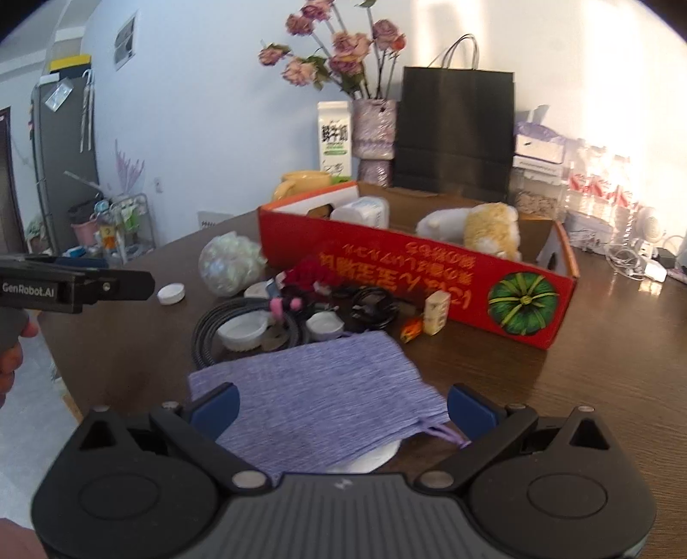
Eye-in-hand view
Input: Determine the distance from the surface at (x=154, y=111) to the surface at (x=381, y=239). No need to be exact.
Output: approximately 1.68 metres
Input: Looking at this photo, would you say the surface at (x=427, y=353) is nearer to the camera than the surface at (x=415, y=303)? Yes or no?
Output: yes
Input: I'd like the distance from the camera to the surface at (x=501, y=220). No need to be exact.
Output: approximately 0.28 metres
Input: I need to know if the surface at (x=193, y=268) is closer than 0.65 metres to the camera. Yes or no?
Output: yes
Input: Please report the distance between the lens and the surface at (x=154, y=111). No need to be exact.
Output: approximately 1.20 metres
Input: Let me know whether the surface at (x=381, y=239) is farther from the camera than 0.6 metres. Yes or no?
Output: no
